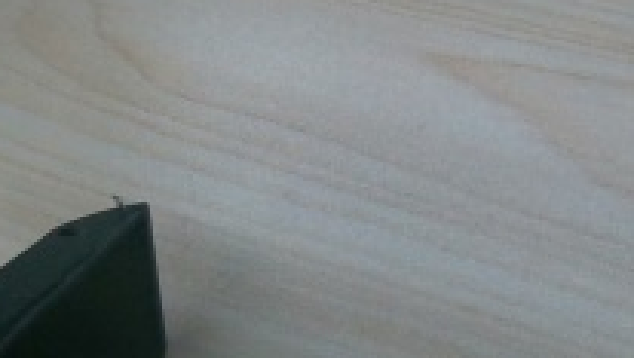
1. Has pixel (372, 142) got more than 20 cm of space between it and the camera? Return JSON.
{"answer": false}
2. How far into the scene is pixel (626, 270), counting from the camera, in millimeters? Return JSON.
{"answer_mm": 98}
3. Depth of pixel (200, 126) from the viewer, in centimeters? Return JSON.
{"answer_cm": 12.1}
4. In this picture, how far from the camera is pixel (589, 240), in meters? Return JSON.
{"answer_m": 0.101}
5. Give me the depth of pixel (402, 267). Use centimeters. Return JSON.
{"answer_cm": 10.3}
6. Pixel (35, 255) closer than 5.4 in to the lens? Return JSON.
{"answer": true}
